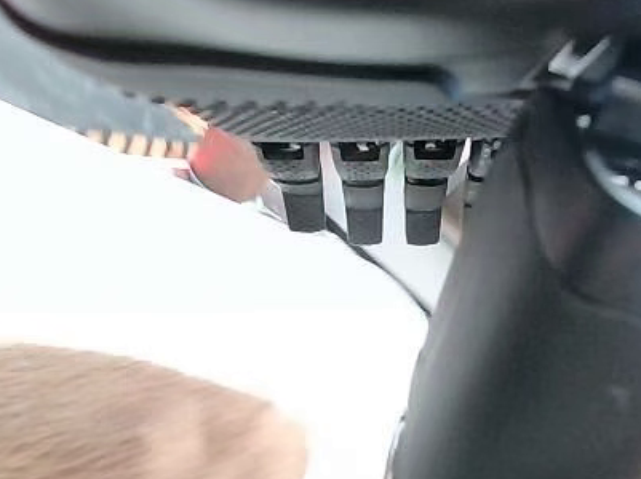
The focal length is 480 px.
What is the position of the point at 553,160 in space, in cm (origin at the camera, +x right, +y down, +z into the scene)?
(2.5, -0.9, 5.1)

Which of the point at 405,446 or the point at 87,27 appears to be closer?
the point at 87,27

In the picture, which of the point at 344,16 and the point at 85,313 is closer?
the point at 344,16

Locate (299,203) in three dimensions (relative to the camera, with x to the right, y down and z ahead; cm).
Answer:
(-0.6, -1.2, 16.5)

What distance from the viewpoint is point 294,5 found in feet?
0.161

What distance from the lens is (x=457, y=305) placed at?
0.216 feet

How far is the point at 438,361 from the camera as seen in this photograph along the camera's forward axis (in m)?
0.070

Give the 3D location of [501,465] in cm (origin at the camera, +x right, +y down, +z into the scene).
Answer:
(2.5, 3.2, 6.4)

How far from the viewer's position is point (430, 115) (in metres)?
0.071

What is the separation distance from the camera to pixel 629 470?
58 mm

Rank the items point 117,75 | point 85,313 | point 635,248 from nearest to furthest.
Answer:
point 635,248 → point 117,75 → point 85,313

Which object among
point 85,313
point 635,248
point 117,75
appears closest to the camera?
point 635,248

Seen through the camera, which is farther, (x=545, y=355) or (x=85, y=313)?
(x=85, y=313)

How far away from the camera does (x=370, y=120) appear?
0.259 feet

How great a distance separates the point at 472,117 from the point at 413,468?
5.7 centimetres

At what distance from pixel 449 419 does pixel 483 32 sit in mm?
50

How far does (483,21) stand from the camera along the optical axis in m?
0.047

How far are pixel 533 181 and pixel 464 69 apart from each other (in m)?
0.015

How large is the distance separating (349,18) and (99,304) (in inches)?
9.96

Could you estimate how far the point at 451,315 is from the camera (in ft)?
0.223

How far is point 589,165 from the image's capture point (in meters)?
0.046

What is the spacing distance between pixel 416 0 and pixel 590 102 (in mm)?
22
